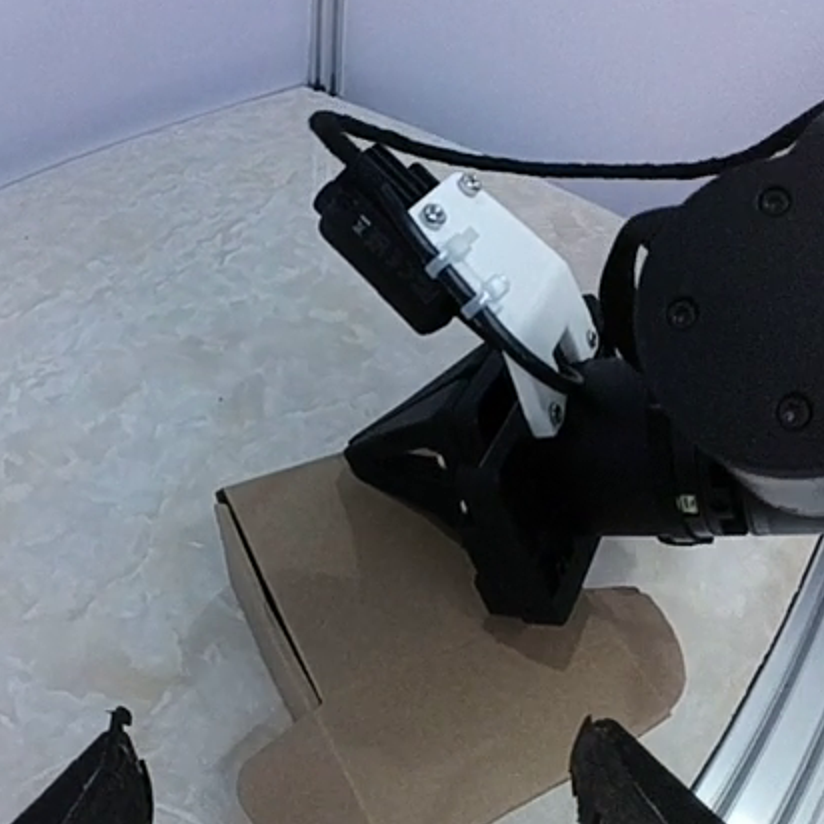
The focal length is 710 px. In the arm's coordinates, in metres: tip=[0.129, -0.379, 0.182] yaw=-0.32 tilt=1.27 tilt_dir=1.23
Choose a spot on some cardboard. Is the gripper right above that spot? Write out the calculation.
Cardboard: at (439, 711)
Where the gripper would land: below the picture
Gap right in the picture ≈ 0.033 m
Gap up in the picture ≈ 0.054 m
Picture right, in the arm's axes = (cos(yaw), sin(yaw)) = (cos(-0.32), sin(-0.32)) = (0.949, -0.315)
Picture up, in the arm's axes = (-sin(yaw), cos(yaw)) = (0.315, 0.949)
Move = gap right × picture right + gap up × picture up = 0.033 × (0.949, -0.315) + 0.054 × (0.315, 0.949) = (0.048, 0.041) m
Target = tip + move = (0.129, -0.379) + (0.048, 0.041) = (0.177, -0.338) m
Distance to move = √(0.048² + 0.041²) = 0.063 m
Lined up (within 0.02 m)? 0.063 ≥ 0.02, so no
